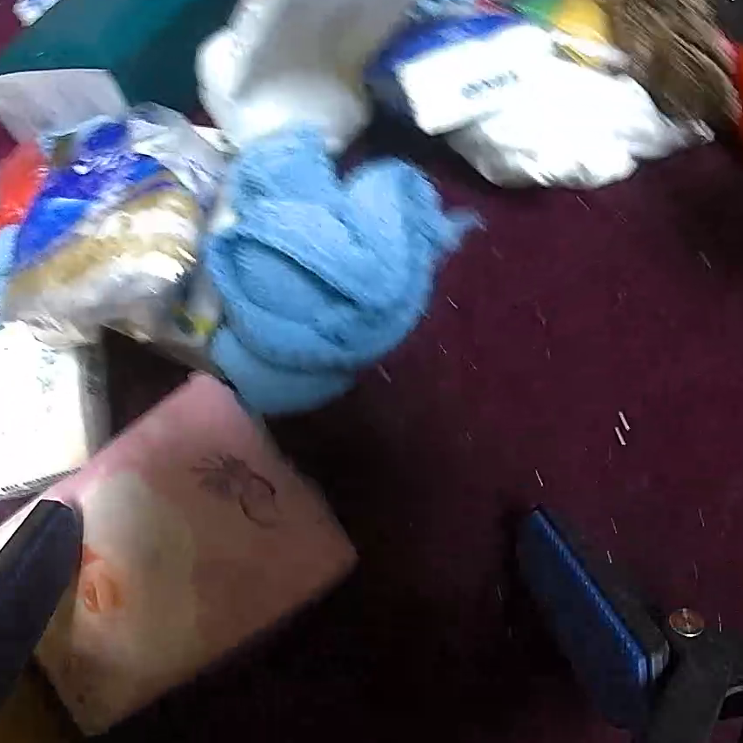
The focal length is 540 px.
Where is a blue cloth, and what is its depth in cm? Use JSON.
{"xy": [324, 266], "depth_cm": 9.9}
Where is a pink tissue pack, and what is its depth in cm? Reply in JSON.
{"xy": [208, 538], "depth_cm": 10.3}
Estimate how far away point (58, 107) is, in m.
0.173
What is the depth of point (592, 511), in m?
0.111
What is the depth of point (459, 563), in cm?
11.2
